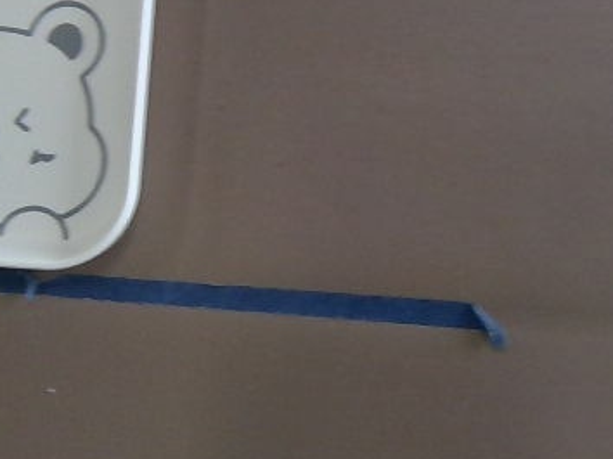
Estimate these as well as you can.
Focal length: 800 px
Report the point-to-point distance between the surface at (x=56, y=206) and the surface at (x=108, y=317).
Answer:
5.0 cm.
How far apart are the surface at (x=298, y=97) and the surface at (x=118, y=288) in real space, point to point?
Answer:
10.6 cm.
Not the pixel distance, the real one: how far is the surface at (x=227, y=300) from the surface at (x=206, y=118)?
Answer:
7.3 cm.
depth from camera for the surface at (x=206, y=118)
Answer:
32.3 cm.
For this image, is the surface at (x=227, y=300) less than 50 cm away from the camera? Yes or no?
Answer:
Yes.
